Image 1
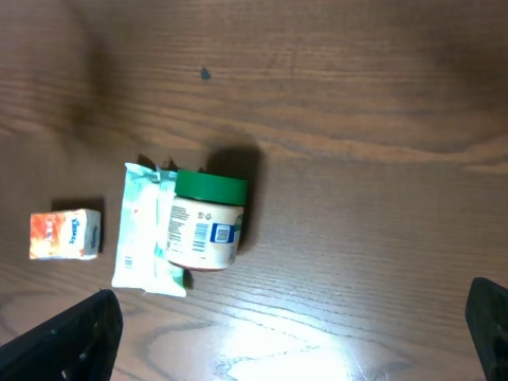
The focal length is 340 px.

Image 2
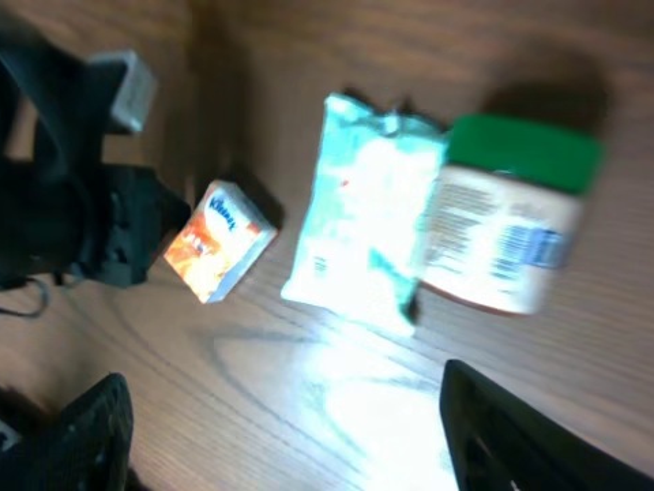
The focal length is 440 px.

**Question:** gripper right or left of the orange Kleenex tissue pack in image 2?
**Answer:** Right.

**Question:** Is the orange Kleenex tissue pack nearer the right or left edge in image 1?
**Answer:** Left.

